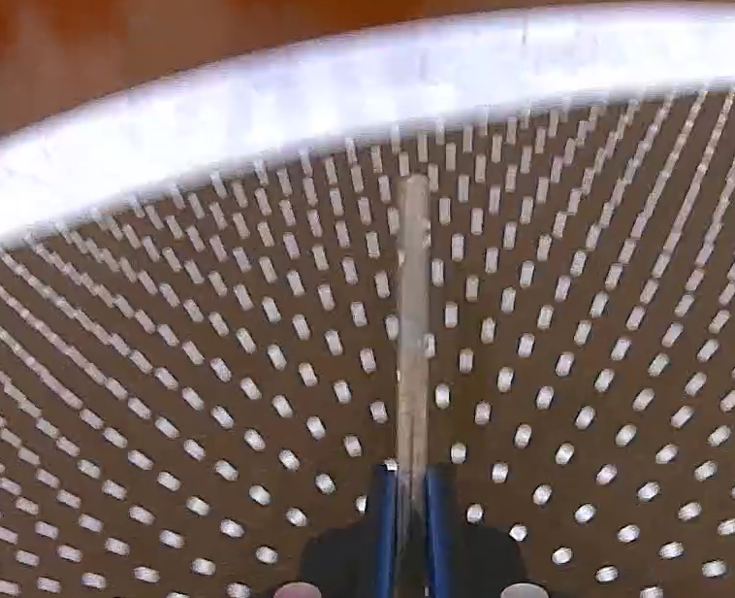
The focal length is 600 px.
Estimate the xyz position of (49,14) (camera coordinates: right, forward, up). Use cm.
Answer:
(-25.8, 39.3, 23.0)

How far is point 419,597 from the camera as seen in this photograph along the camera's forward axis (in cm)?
11.1

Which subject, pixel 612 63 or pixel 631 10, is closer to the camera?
pixel 612 63

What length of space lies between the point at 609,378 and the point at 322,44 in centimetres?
20.5

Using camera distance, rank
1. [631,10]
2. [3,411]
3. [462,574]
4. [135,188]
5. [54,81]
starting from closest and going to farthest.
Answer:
[462,574], [3,411], [135,188], [631,10], [54,81]

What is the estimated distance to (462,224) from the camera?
0.613 feet

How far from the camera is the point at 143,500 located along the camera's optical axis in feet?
0.486

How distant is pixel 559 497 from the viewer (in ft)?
0.436

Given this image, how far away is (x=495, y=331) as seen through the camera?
6.41 inches

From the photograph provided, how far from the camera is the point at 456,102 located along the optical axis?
0.739ft

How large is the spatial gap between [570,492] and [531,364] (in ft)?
0.121

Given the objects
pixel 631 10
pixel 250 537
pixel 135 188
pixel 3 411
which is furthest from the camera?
pixel 631 10

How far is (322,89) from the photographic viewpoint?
0.243 m

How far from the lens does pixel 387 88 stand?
0.236 metres

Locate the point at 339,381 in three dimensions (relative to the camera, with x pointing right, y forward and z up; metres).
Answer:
(-0.008, 0.161, -0.022)

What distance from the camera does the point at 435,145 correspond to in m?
0.212

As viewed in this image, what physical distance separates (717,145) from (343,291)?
152mm

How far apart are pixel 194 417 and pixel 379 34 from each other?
0.198m

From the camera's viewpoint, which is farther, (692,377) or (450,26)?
(450,26)

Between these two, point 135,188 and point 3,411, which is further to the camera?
point 135,188

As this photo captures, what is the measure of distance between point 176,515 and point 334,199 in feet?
0.373

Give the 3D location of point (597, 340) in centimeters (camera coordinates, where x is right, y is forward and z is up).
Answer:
(6.3, 15.6, -1.1)

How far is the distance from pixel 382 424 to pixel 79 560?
9.3 centimetres
